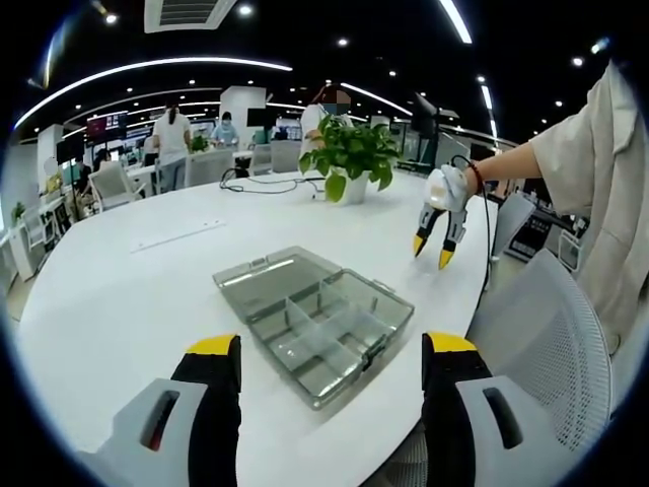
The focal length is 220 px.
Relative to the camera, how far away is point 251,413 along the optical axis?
14.2cm

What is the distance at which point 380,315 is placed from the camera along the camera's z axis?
0.878 feet

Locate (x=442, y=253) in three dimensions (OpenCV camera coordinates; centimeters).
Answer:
(21.7, 2.1, 37.1)

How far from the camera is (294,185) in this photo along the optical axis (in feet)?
3.125

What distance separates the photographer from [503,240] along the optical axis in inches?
36.22

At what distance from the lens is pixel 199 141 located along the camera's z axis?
7.996ft

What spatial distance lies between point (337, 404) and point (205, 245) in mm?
399

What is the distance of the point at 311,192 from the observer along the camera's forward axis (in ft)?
2.823

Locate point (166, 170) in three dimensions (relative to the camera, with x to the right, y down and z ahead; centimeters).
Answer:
(-168.8, -73.8, 165.1)

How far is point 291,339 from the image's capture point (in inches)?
9.15

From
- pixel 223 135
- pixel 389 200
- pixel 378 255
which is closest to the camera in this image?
pixel 378 255

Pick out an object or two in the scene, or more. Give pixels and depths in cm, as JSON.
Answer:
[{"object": "box", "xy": [309, 320], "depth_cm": 20.1}]

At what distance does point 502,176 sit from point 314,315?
0.409 metres

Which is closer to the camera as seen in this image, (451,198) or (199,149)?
(451,198)

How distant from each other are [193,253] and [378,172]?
1.911 feet

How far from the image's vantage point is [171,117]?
4.739 feet

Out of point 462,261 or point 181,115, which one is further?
point 181,115

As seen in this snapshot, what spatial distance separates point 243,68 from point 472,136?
5905mm
